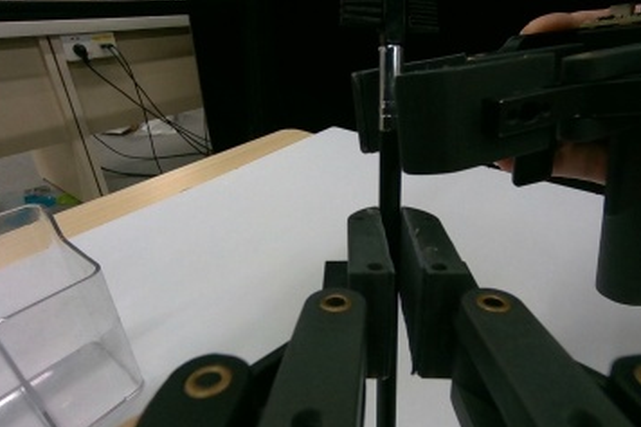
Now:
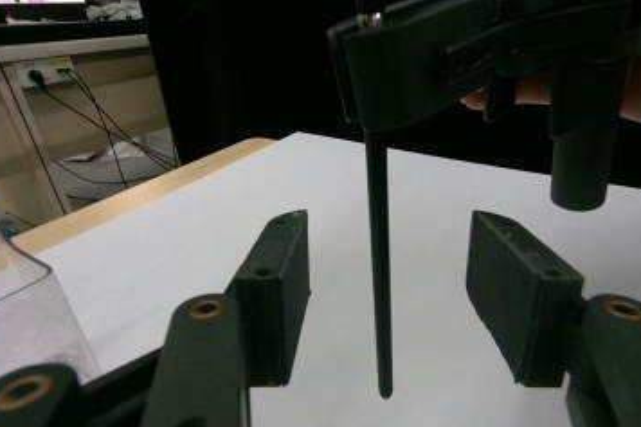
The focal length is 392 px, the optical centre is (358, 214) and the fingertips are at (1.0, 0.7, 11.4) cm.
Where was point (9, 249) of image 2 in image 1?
[60, 240]
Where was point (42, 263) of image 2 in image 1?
[90, 259]
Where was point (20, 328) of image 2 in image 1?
[68, 323]
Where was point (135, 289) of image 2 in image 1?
[171, 280]
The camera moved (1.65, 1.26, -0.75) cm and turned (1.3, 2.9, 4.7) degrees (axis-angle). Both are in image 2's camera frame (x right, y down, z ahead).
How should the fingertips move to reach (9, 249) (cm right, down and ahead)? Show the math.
In image 1: (60, 240)
Lens distortion: small
With the camera's turn undone = (60, 240) rotated by (-1.3, -2.9, -4.7) degrees = (30, 276)
Parallax in y = 276 - 249 = 27 px
Pixels from centre = 276 - 214 = 62 px
Depth = (focal length * move down - pixels from centre * move ahead) / parallax = (392 * 1.26 - 62 * (-0.75)) / 27 = (493.92 - (-46.5)) / 27 = 540.42 / 27 = 20.0 cm
Right of the camera ~ -18.0 cm
Down from the camera ~ 1.8 cm
From the fingertips = (right, down, depth) - fingertips = (-18.0, 1.8, 20.0) - (1.0, 0.7, 11.4) = (-19.0, 1.1, 8.6) cm
If I closed now, would that point be between the fingertips? no
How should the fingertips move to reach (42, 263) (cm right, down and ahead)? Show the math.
In image 1: (90, 259)
Lens distortion: small
With the camera's turn undone = (90, 259) rotated by (-1.3, -2.9, -4.7) degrees = (64, 293)
Parallax in y = 293 - 263 = 30 px
Pixels from centre = 293 - 214 = 79 px
Depth = (focal length * move down - pixels from centre * move ahead) / parallax = (392 * 1.26 - 79 * (-0.75)) / 30 = (493.92 - (-59.25)) / 30 = 553.17 / 30 = 18.4 cm
Right of the camera ~ -15.0 cm
Down from the camera ~ 2.3 cm
From the fingertips = (right, down, depth) - fingertips = (-15.0, 2.3, 18.4) - (1.0, 0.7, 11.4) = (-16.0, 1.6, 7.0) cm
If I closed now, would that point be between the fingertips? no
